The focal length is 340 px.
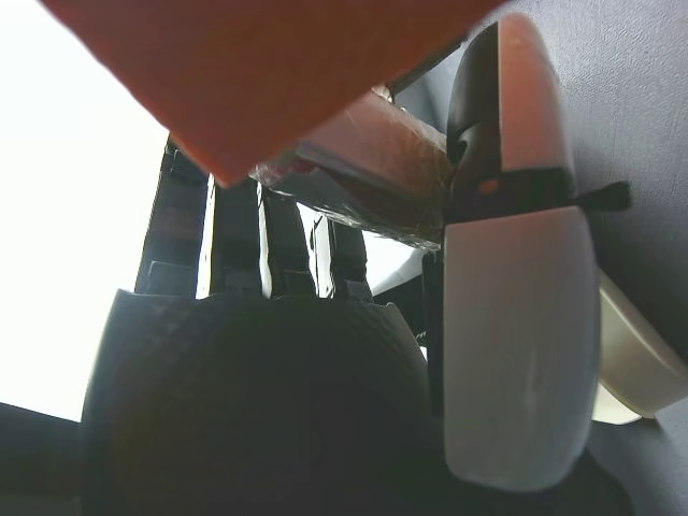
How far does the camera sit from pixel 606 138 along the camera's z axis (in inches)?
5.25

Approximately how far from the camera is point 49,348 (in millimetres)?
457

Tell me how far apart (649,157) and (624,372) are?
0.261 feet

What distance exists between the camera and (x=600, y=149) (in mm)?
141

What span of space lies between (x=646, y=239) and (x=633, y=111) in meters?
0.06

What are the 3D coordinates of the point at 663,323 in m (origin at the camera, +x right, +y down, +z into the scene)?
(0.152, 0.022, 0.155)

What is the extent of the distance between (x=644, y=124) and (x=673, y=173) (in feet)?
0.07

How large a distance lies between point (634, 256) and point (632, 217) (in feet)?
0.08

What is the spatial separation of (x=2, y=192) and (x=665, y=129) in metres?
0.50

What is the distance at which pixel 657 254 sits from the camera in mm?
139

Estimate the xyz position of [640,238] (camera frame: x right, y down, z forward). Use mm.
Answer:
(130, -17, 144)

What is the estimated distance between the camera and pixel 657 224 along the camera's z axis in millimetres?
129

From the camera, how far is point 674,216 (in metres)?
0.12

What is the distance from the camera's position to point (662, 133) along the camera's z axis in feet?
0.35

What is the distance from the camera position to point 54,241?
0.37 meters

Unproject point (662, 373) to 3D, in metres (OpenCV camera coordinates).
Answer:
(0.117, 0.036, 0.119)

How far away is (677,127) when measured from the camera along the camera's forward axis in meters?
0.10

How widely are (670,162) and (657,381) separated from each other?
79mm
